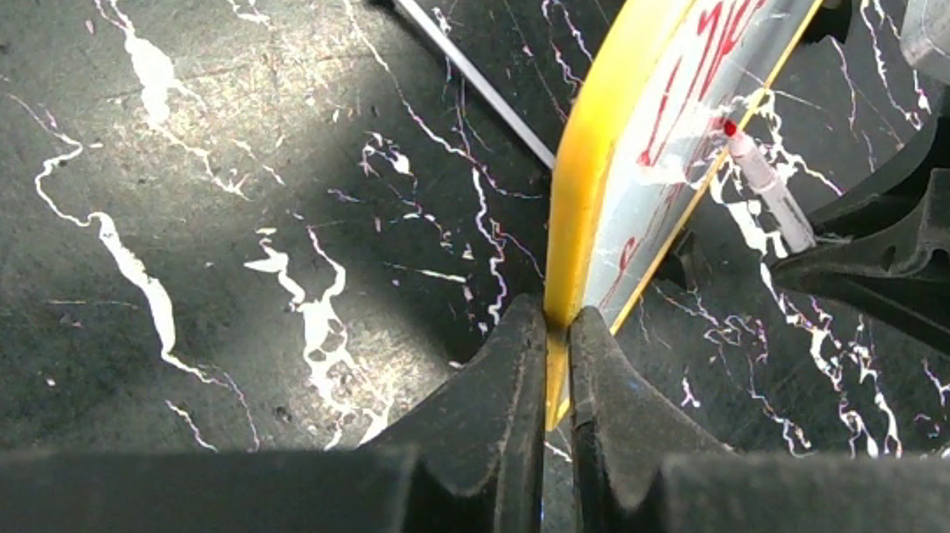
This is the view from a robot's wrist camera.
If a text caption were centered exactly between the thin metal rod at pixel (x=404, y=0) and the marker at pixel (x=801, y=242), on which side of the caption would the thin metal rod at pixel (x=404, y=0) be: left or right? left
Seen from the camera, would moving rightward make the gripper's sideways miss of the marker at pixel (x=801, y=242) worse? no
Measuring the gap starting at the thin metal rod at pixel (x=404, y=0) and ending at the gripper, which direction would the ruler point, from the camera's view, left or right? right
